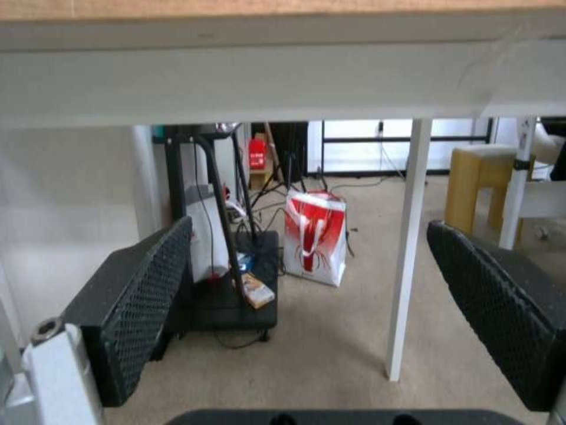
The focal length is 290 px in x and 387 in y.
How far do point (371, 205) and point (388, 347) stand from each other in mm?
1491

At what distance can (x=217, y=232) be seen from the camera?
118.2 cm

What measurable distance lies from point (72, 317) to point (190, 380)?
1020 mm

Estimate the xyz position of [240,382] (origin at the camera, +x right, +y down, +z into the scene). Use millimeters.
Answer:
(-138, 420, 954)

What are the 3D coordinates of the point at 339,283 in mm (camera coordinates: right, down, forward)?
(287, 256, 1422)

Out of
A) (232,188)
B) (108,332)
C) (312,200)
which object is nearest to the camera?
(108,332)

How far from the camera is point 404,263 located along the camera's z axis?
2.629 ft

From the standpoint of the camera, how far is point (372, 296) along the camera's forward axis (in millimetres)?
1326

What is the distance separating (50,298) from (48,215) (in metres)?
0.232

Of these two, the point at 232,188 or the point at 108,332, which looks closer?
the point at 108,332

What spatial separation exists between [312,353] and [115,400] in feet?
3.472

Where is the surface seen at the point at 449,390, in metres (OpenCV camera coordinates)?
(0.535, 0.421, 0.904)

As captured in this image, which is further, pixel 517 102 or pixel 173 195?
pixel 173 195

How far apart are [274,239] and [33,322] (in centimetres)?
105.1

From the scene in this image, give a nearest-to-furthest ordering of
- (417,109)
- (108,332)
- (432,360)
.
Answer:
1. (108,332)
2. (417,109)
3. (432,360)

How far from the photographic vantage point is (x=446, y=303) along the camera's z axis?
4.150 ft

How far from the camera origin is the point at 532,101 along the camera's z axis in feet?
0.819

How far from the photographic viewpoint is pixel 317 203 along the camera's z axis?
1.364 metres

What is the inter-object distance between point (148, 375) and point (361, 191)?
6.947ft

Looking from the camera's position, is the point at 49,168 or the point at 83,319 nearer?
the point at 83,319

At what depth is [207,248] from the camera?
1171 mm

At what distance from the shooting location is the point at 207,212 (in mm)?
1159

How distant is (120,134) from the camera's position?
83.9 centimetres
